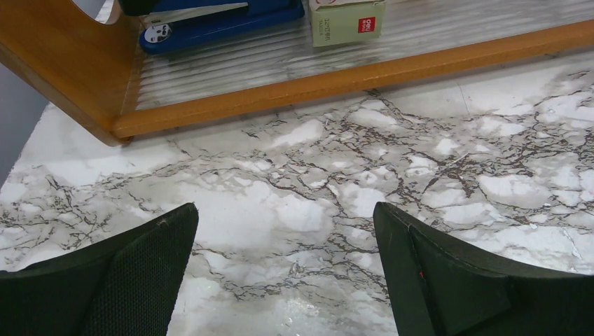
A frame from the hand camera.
Prompt: Where is the small box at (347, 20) left-right relative to the gripper fingers, and how far? A rough figure will do. Spell it out.
Response: Right: forty-four millimetres.

Prompt: What's the approach-axis offset to the blue stapler from the fingertips? A rough figure will do. Spell it out.
Response: One hundred ninety-five millimetres.

Prompt: Are you pointing at the blue stapler closely enough that the miss is under 40 millimetres?
Response: No.

Prompt: Determine the axial distance between the fingertips and the small box. A rough figure will do. Spell it out.
Response: One hundred fifty-two millimetres.

